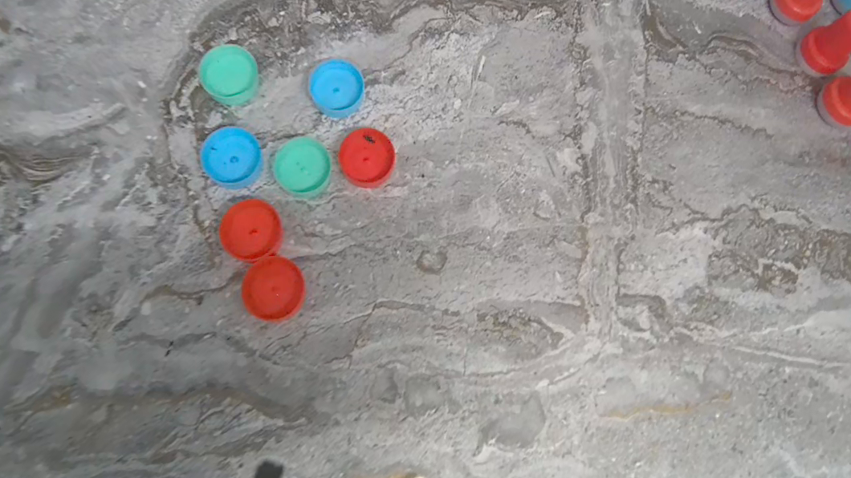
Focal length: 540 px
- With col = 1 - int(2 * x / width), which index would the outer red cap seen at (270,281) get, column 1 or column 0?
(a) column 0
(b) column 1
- b
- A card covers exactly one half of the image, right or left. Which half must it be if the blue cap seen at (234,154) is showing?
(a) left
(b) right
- b
